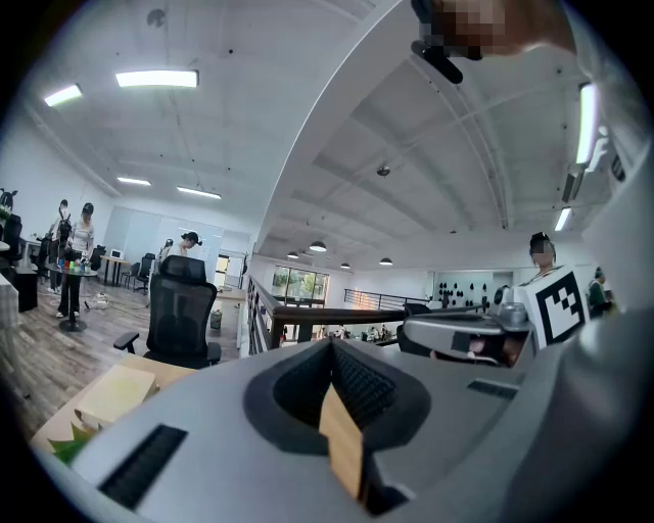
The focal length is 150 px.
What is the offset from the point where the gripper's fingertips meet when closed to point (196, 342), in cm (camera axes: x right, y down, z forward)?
(-94.2, 52.0, 73.0)

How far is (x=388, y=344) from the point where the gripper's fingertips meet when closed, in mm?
1121

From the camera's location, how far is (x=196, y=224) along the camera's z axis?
371.1cm

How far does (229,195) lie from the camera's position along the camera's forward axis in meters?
4.09

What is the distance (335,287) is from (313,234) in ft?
9.89

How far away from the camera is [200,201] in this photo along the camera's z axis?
12.217 feet

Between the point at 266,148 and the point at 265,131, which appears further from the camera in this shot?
the point at 266,148

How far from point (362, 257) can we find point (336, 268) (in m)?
1.42

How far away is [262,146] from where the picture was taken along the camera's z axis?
254.2 centimetres

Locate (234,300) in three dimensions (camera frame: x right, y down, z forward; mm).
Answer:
(-1248, 510, 1882)

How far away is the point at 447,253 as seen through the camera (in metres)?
4.71

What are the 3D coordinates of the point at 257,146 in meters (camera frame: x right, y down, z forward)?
(-1.413, -2.392, 2.534)

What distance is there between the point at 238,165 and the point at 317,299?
657.3 cm

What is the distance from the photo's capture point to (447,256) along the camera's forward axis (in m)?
4.72

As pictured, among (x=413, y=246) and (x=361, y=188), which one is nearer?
(x=361, y=188)

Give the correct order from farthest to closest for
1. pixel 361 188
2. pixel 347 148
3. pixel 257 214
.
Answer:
pixel 257 214 → pixel 361 188 → pixel 347 148

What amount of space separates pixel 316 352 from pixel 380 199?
430.0cm

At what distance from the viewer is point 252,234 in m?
4.68

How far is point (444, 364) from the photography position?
62 millimetres

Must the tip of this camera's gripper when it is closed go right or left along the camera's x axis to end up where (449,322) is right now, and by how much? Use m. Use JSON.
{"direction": "right", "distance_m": 0.120}

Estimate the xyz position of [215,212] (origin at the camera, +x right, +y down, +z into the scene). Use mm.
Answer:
(-3421, -1559, 4008)

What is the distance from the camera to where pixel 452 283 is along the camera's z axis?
551.6 centimetres

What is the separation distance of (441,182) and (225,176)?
5.39 m

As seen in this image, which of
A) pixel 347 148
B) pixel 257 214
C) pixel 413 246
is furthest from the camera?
pixel 413 246

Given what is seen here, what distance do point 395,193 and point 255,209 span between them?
416.7 centimetres

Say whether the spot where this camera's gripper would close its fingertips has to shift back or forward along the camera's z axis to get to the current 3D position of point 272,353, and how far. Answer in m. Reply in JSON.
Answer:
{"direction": "back", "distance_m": 0.025}

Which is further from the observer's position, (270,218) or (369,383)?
(270,218)
